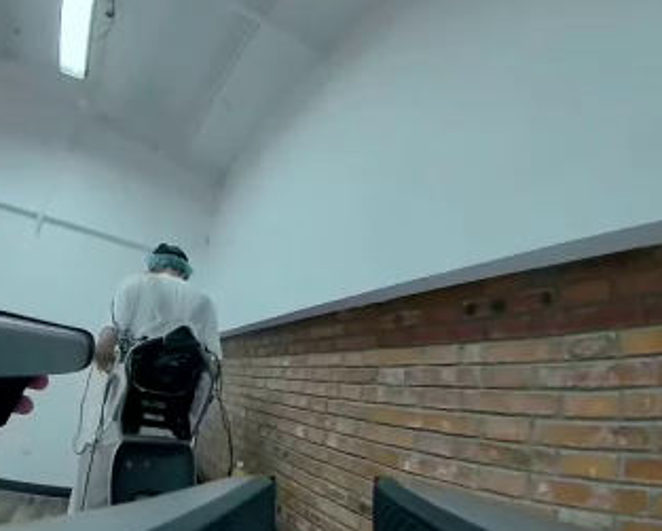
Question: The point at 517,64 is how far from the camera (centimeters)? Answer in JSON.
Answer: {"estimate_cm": 68.7}

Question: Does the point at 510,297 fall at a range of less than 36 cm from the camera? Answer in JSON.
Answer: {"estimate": false}

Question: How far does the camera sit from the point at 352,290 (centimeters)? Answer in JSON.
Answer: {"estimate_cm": 97.0}

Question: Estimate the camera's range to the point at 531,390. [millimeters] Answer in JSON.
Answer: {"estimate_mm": 582}

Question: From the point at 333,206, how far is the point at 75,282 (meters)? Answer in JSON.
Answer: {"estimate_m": 2.252}

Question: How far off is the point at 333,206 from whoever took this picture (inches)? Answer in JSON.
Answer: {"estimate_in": 47.8}

